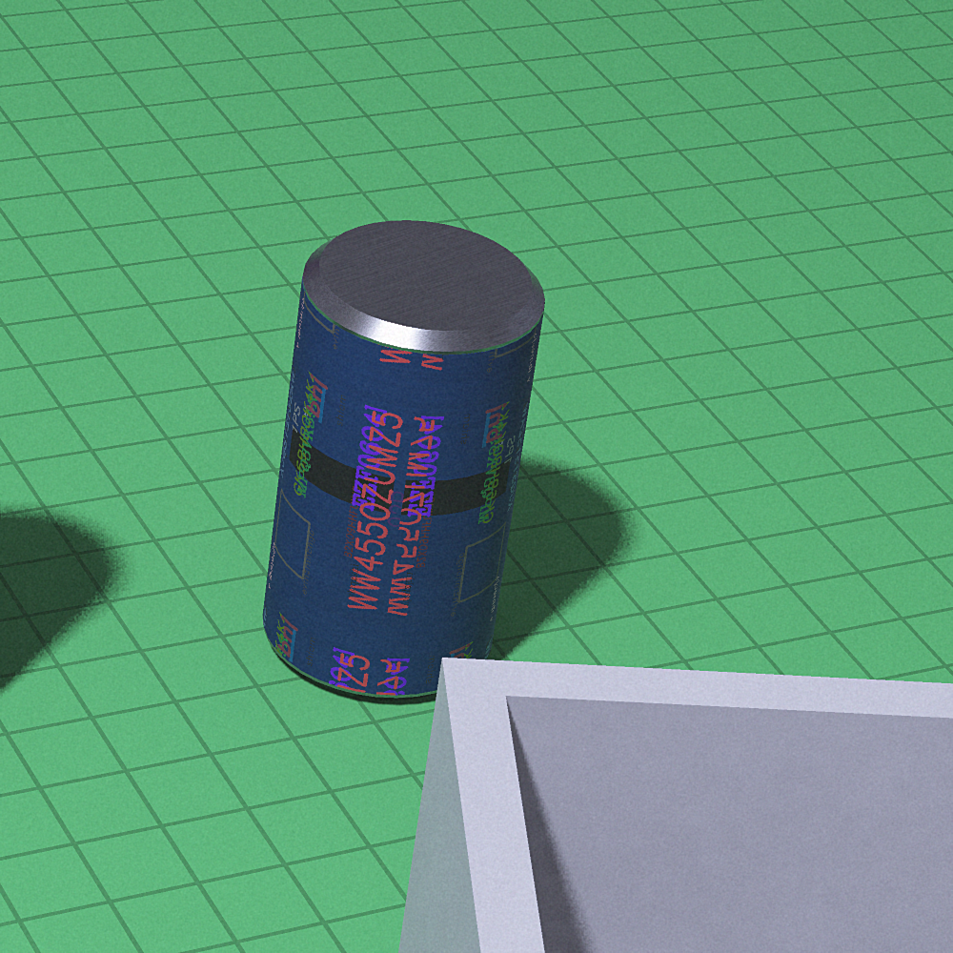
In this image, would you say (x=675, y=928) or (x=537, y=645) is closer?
(x=675, y=928)

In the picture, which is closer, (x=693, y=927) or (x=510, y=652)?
(x=693, y=927)

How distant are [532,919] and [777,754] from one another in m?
0.096

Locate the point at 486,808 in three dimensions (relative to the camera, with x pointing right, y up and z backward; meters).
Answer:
(0.002, -0.067, -0.806)

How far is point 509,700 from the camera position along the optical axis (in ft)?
2.755

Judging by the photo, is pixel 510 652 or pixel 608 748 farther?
pixel 510 652

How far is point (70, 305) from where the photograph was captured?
1276 millimetres

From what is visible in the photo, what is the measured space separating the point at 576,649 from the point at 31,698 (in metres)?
0.160

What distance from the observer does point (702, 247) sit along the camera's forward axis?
1360 millimetres

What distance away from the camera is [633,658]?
1.152 m

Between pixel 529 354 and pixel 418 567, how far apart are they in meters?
0.067

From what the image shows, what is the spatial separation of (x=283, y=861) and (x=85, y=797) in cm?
5.7

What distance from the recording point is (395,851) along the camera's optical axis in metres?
1.064

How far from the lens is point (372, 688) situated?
1112 mm

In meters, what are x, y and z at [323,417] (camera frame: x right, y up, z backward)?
(-0.041, 0.016, -1.075)

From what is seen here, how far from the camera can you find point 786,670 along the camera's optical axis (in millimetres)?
1156

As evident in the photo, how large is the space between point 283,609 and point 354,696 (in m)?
0.032

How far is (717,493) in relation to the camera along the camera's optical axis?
48.47 inches

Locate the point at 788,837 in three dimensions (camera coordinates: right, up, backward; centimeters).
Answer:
(6.8, -7.8, -86.7)

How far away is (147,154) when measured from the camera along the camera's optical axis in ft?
4.478

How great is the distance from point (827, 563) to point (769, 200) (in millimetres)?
224
